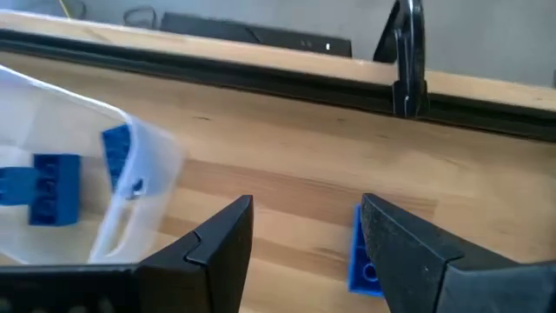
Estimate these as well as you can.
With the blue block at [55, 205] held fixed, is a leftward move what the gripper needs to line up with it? yep
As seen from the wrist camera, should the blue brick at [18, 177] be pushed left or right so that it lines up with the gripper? right
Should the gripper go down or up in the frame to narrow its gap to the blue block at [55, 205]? down
